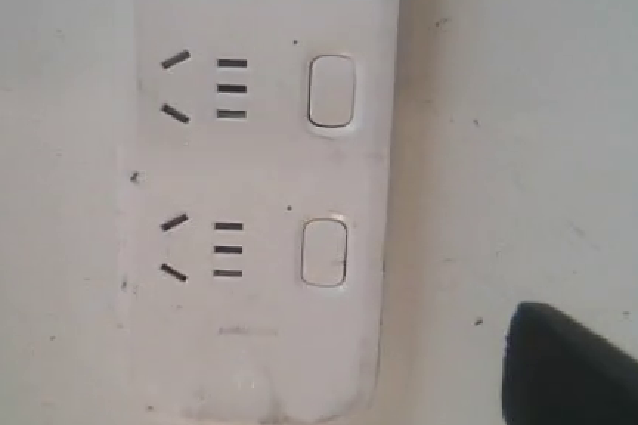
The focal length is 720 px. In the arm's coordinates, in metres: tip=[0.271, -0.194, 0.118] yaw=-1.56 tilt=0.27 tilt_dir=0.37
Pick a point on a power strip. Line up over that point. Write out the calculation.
Power strip: pixel (260, 328)
Spot straight below the gripper: (259, 258)
Offset right in the picture ≈ 0.001 m
Offset up in the picture ≈ -0.018 m
Picture right, in the arm's axes = (cos(yaw), sin(yaw)) = (cos(-1.56), sin(-1.56)) = (0.011, -1.000)
Picture up, in the arm's axes = (-sin(yaw), cos(yaw)) = (1.000, 0.011)
Move = offset right × picture right + offset up × picture up = 0.001 × (0.011, -1.000) + (-0.018) × (1.000, 0.011) = (-0.018, -0.001) m
New position = tip + move = (0.271, -0.194) + (-0.018, -0.001) = (0.253, -0.195) m
Length of the move = √((-0.018)² + (-0.001)²) = 0.018 m
Lined up before moving (within 0.02 m)? 0.018 < 0.02, so yes
